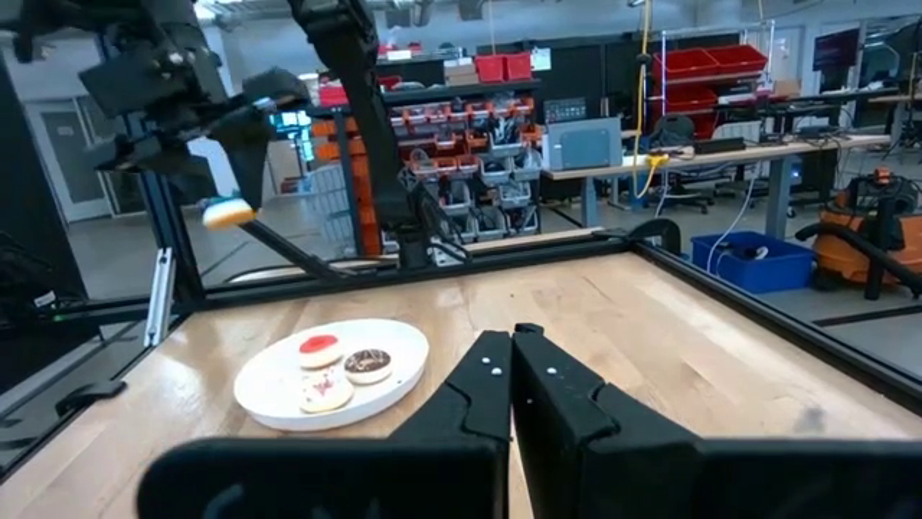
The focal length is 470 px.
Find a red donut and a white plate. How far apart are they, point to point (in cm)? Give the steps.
Red donut: pixel (319, 343), depth ≈ 51.0 cm
White plate: pixel (267, 384), depth ≈ 47.4 cm
Offset in the image plane ≈ 5.5 cm
Depth offset = 51.0 - 47.4 = 3.6 cm
Distance = √(offset in the image plane² + depth offset²) = √(5.5² + 3.6²) = 6.6 cm
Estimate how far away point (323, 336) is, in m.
0.525
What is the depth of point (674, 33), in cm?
358.1
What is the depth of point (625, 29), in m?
3.708
